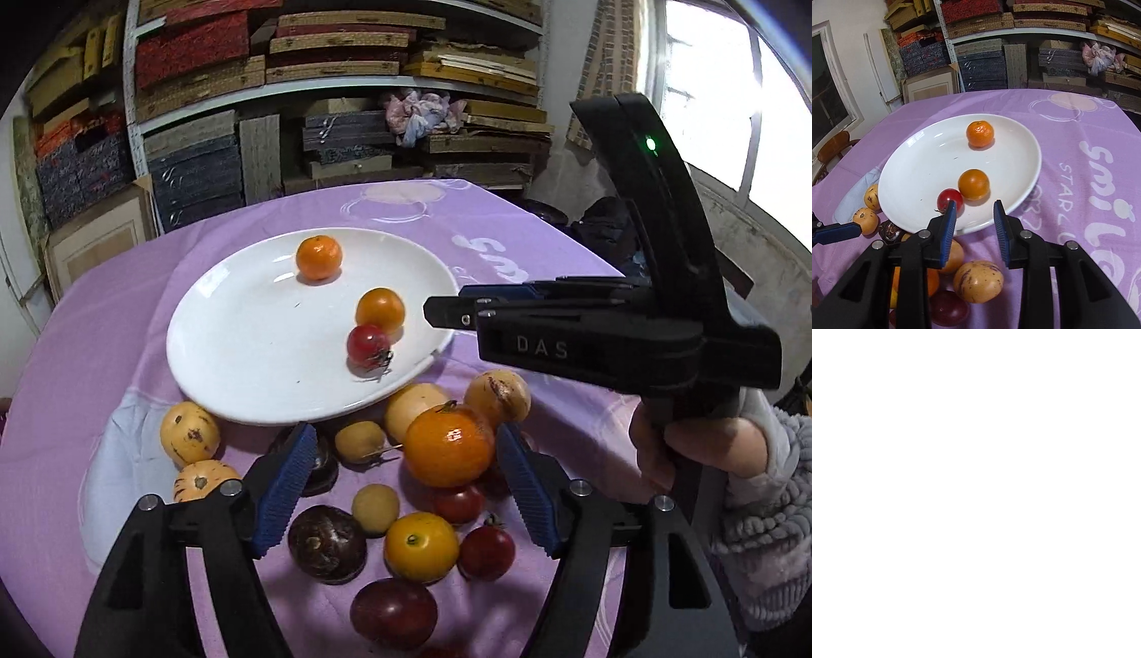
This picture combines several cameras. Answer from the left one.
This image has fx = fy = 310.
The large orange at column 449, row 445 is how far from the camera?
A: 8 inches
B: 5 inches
B

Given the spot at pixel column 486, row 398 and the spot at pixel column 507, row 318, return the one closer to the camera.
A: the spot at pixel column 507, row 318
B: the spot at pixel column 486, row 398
A

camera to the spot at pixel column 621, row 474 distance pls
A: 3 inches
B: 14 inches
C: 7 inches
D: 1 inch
C

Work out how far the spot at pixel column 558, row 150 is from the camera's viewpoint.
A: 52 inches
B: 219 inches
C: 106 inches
A

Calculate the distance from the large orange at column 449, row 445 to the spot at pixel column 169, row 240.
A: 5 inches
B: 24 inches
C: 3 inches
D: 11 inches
B

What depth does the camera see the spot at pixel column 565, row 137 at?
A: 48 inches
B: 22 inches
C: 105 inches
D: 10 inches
A

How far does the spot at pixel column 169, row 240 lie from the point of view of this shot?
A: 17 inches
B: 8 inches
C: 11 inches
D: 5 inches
A

